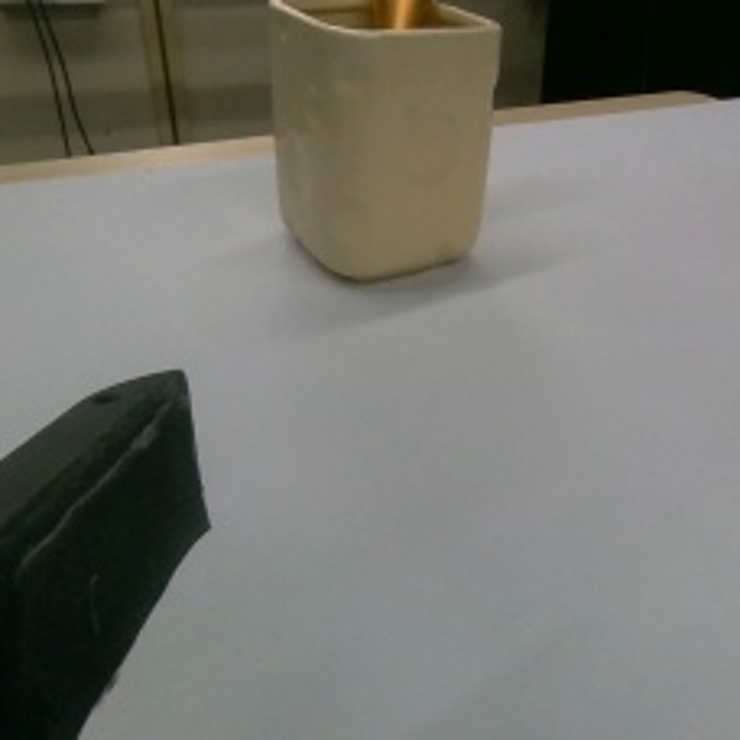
the cup located at (384, 134) width, estimated (centimetres): 9.7
